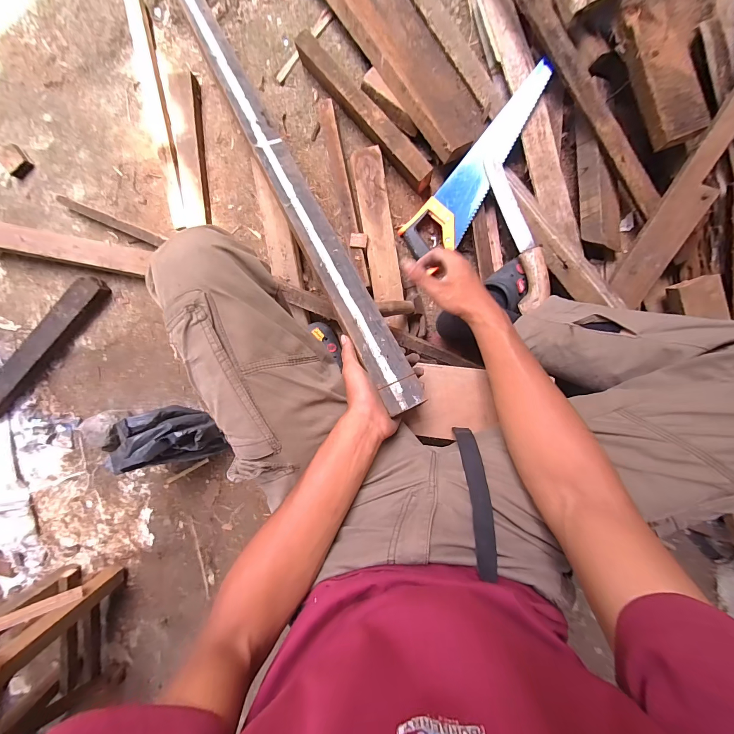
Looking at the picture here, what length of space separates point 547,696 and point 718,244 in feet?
2.497

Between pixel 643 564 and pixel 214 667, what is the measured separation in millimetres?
338

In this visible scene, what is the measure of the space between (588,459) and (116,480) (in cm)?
106.4

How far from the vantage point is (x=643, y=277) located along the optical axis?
584 millimetres

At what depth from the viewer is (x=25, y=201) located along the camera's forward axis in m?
0.813

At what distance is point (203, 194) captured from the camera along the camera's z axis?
29.28 inches

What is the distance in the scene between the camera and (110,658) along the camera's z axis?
2.932 feet

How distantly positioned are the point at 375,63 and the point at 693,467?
2.797ft

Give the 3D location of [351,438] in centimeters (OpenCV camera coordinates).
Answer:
(-1.7, 8.3, 37.4)

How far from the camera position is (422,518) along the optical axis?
0.337 metres

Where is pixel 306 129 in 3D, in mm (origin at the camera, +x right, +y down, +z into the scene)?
(-135, -533, 729)

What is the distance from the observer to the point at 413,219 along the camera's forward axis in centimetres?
69.5

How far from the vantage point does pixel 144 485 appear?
2.797 feet

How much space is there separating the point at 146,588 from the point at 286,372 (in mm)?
967

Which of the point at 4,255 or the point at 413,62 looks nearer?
the point at 413,62

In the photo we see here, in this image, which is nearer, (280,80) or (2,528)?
(280,80)

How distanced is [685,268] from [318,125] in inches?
31.31

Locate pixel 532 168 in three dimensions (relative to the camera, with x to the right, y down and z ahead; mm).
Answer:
(331, -398, 651)

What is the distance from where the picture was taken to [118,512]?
2.884 feet

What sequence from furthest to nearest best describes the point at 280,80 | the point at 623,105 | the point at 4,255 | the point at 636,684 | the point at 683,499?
the point at 4,255, the point at 280,80, the point at 623,105, the point at 683,499, the point at 636,684

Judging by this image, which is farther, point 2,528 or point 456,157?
point 2,528

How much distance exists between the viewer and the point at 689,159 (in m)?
0.526

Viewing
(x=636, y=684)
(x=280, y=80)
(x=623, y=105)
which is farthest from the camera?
(x=280, y=80)
